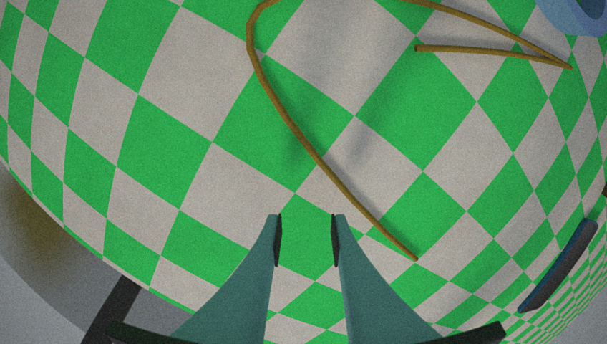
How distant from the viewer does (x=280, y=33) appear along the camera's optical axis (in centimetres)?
9.3

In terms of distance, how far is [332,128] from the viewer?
111mm

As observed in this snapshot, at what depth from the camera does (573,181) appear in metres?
0.124

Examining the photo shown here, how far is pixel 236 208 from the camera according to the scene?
12.8cm

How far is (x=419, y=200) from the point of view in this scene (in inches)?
4.99

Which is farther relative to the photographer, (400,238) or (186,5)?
(400,238)

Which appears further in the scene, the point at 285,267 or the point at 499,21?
the point at 285,267

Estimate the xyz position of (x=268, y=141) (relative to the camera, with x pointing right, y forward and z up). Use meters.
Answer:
(-0.016, 0.113, 0.014)

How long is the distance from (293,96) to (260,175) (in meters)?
0.042

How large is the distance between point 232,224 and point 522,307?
13.43 inches

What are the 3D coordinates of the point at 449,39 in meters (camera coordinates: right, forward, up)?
(0.069, 0.092, 0.062)

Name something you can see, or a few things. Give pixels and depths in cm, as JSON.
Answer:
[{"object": "phone", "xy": [560, 266], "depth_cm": 16.0}]

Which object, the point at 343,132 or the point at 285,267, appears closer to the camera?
the point at 343,132

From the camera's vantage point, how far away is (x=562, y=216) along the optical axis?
0.139m

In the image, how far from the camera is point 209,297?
16.2cm

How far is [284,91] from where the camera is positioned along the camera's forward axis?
0.104m

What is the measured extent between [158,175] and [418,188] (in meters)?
0.140

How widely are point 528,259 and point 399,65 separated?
0.728 feet
